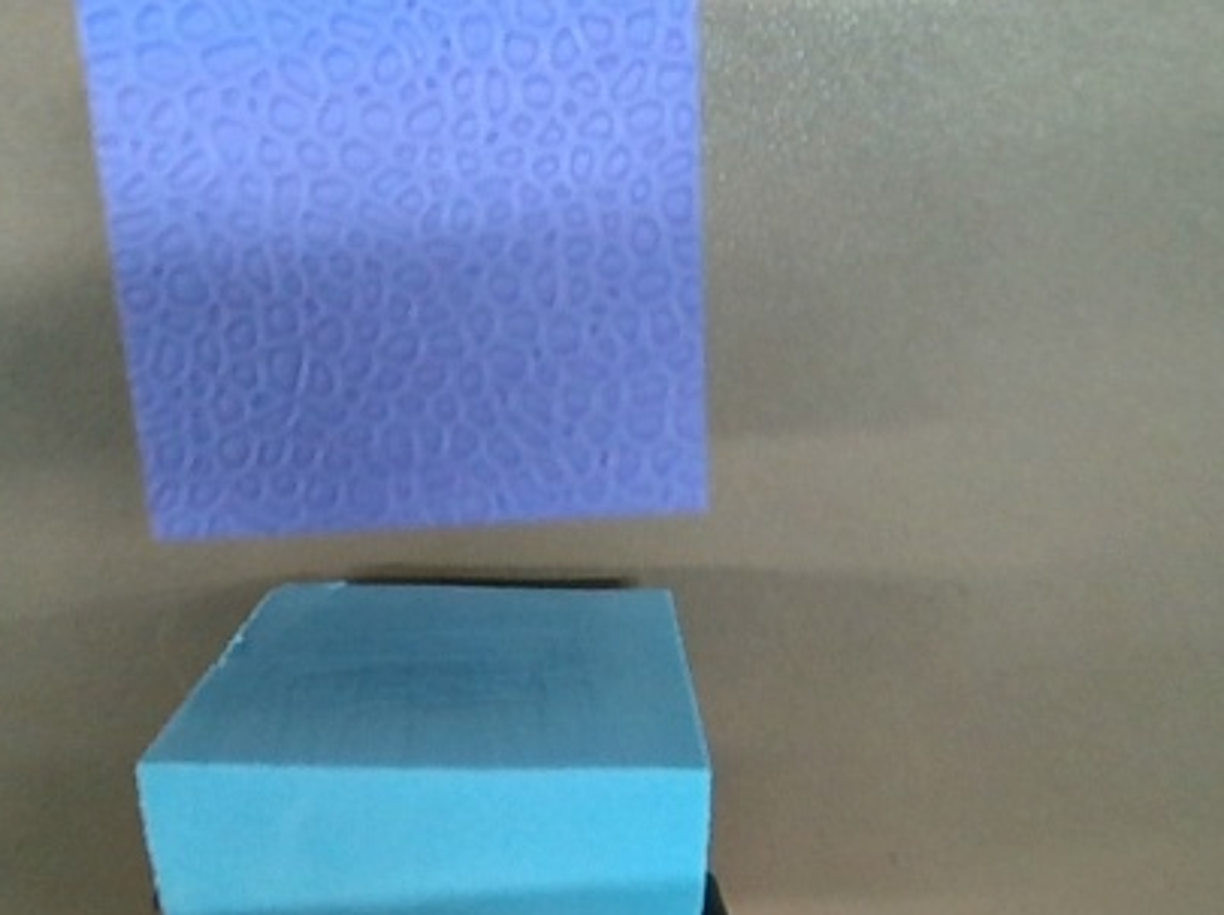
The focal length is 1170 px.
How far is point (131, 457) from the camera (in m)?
0.178
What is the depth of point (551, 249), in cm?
16.7
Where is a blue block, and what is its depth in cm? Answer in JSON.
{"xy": [433, 913], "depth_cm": 13.2}
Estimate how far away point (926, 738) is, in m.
0.193
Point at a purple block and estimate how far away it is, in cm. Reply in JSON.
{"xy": [397, 221], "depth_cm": 16.6}
